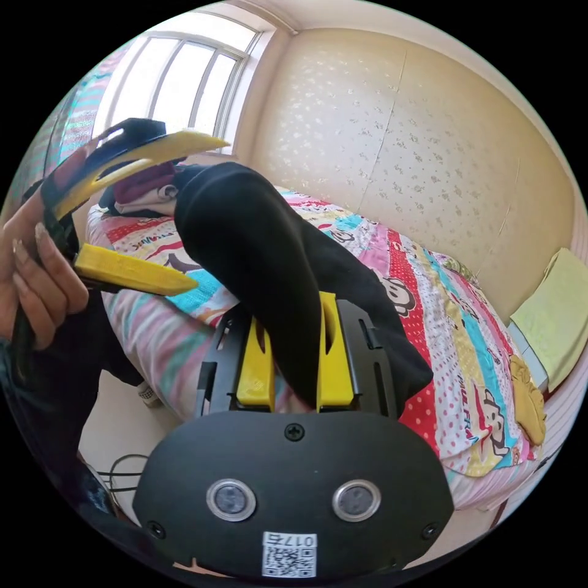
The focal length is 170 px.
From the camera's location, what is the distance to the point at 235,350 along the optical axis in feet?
0.253

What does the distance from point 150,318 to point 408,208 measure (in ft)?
5.531

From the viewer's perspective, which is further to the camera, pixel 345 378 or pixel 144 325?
pixel 144 325

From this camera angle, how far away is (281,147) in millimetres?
1323

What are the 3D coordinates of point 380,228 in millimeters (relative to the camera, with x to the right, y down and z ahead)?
(676, -560, 1179)

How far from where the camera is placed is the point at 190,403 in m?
0.130

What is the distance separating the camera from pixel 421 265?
71.5cm

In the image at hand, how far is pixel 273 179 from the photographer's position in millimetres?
1536

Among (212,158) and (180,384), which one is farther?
(212,158)

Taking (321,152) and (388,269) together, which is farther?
(321,152)

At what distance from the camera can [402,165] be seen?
973 millimetres

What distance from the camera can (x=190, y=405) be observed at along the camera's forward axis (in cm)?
13.0

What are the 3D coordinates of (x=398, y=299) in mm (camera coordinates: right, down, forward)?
(248, -2, 366)

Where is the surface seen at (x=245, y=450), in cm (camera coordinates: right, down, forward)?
(-1.5, 4.5, 3.8)

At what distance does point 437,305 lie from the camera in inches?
15.73

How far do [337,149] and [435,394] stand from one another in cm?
176.1

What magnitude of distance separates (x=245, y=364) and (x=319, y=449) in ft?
0.153

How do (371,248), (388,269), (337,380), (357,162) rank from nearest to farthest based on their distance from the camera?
1. (337,380)
2. (388,269)
3. (371,248)
4. (357,162)

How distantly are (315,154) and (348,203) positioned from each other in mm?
574

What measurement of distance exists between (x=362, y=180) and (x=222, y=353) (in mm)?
1663

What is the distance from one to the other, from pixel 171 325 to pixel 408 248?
1257 mm

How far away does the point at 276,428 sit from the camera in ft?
0.148

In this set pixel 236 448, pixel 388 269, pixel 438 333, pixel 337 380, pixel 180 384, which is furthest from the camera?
pixel 388 269
